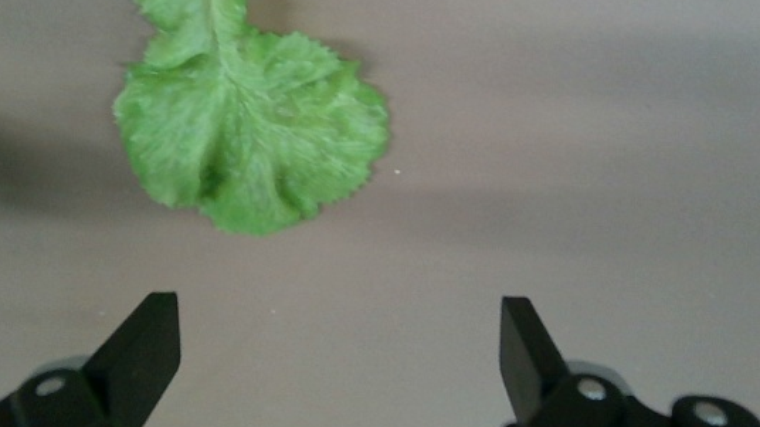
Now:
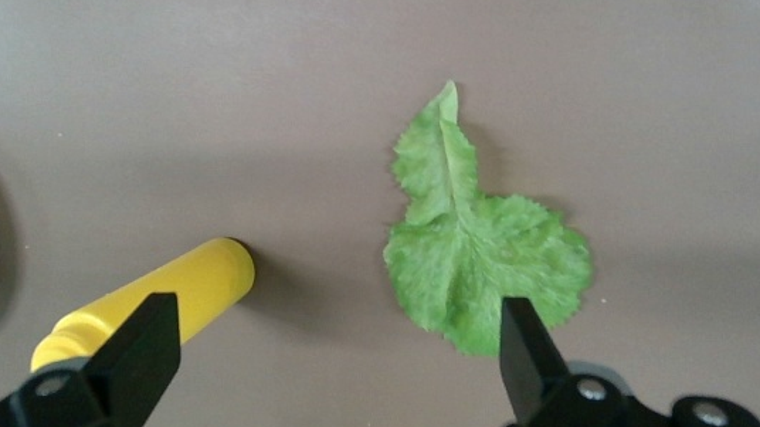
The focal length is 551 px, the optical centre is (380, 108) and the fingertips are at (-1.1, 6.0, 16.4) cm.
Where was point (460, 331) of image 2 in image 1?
[219, 205]
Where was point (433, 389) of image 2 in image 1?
[184, 272]
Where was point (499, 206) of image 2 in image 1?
[274, 47]
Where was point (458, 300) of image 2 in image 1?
[219, 167]
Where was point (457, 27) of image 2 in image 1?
out of view
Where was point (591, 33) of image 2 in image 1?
out of view
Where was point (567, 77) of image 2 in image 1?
out of view
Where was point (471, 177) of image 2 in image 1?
[237, 4]
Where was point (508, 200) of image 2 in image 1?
[285, 40]
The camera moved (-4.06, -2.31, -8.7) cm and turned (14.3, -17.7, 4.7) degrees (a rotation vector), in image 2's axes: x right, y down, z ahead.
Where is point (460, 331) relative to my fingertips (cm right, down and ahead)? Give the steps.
Match in image 1: (219, 205)
Lens distortion: small
With the camera's turn undone = (219, 205) rotated by (-14.3, 17.7, -4.7) degrees = (403, 357)
Parallax in x = 403 - 460 = -57 px
Pixels from centre = 403 - 380 = 23 px
Depth = (focal length × move right - pixels from centre × move ahead) / parallax = (551 × (-4.06) - 23 × (-8.7)) / (-57) = (-2237.06 - (-200.1)) / (-57) = -2036.96 / (-57) = 35.7 cm
Right of the camera = (x - centre x) × depth / focal length = (460 - 380) × 35.7 / 551 = 5.2 cm
Down from the camera = (y - centre y) × depth / focal length = (331 - 108) × 35.7 / 551 = 14.4 cm
Offset = (right, down, depth) - fingertips = (5.2, 14.4, 35.7) - (-1.1, 6.0, 16.4) = (6.3, 8.4, 19.3) cm
Between the fingers? no
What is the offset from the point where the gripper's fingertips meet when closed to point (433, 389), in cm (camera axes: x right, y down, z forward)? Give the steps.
Match in image 1: (184, 272)
Lens distortion: small
With the camera's turn undone = (184, 272) rotated by (-14.3, 17.7, -4.7) degrees = (371, 433)
Parallax in x = 371 - 433 = -62 px
Pixels from centre = 371 - 380 = -9 px
Depth = (focal length × move right - pixels from centre × move ahead) / parallax = (551 × (-4.06) - (-9) × (-8.7)) / (-62) = (-2237.06 - 78.3) / (-62) = -2315.36 / (-62) = 37.3 cm
Right of the camera = (x - centre x) × depth / focal length = (433 - 380) × 37.3 / 551 = 3.6 cm
Down from the camera = (y - centre y) × depth / focal length = (389 - 108) × 37.3 / 551 = 19.0 cm
Offset = (right, down, depth) - fingertips = (3.6, 19.0, 37.3) - (-1.1, 6.0, 16.4) = (4.7, 13.0, 20.9) cm
Between the fingers? no
